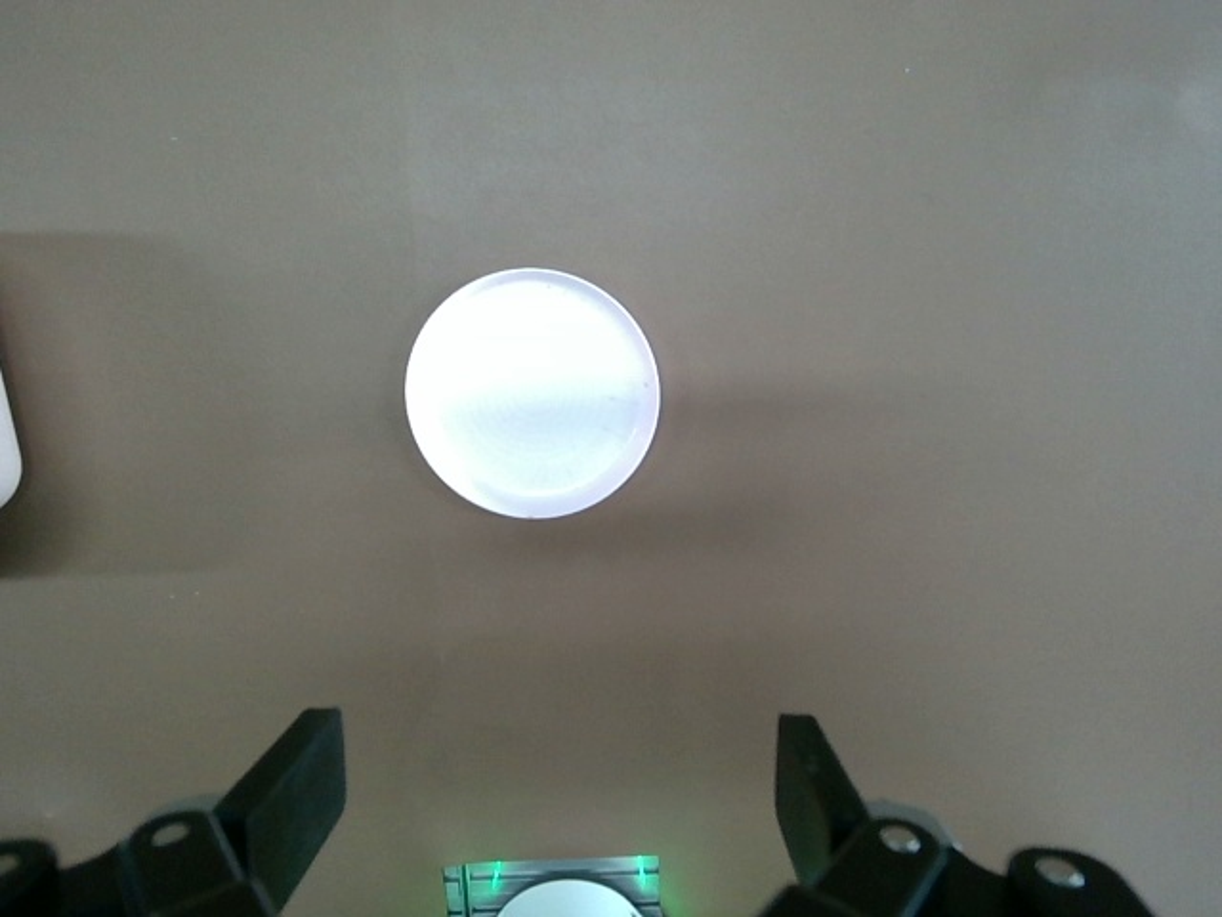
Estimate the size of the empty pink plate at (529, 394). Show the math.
True size ≈ 18.6 cm
Edge pixels: (405, 393), (659, 393)
Size in the image = 659 - 405 = 254 px
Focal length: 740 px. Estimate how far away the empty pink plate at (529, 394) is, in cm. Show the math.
Depth = focal length × true size / size in the image = 740 × 18.6 / 254 = 54.2 cm
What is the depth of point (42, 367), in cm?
54.2
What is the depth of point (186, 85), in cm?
49.6
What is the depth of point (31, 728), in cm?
62.0
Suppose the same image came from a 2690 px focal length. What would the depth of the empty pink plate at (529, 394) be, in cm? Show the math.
Depth = focal length × true size / size in the image = 2690 × 18.6 / 254 = 197.0 cm
